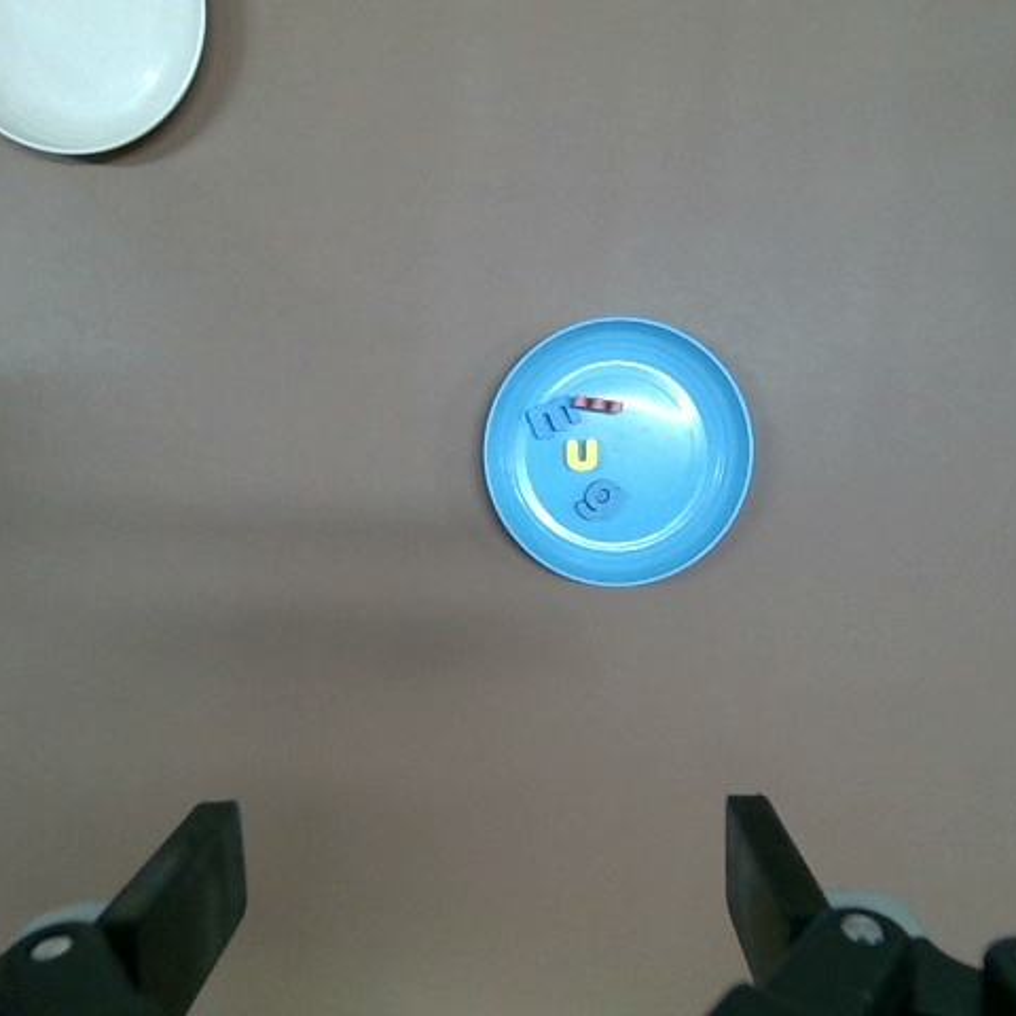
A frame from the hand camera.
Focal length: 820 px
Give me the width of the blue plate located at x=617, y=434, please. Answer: 7.8 in
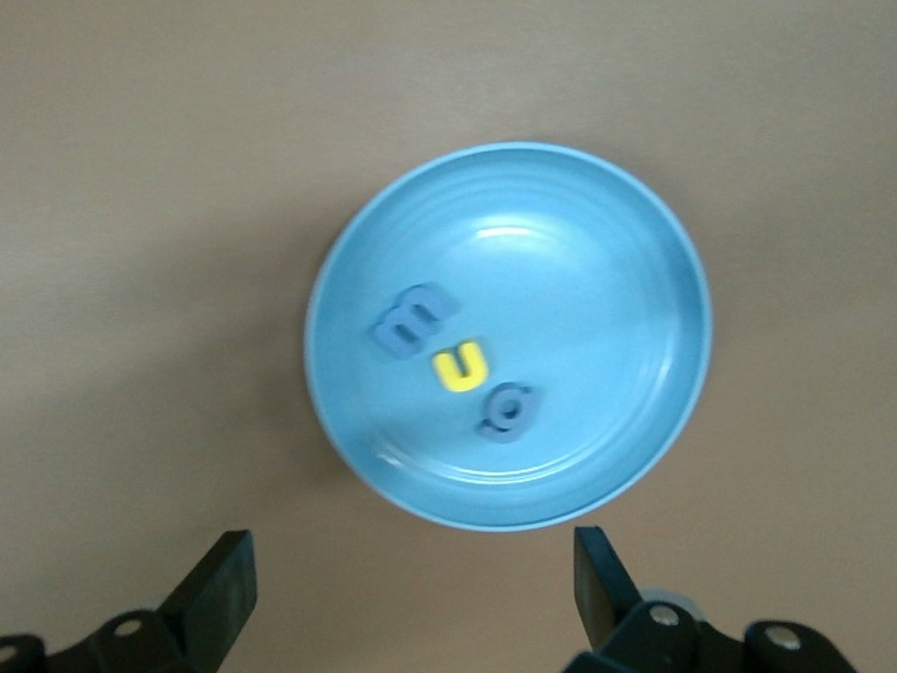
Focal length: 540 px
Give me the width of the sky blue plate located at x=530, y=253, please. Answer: 7.7 in
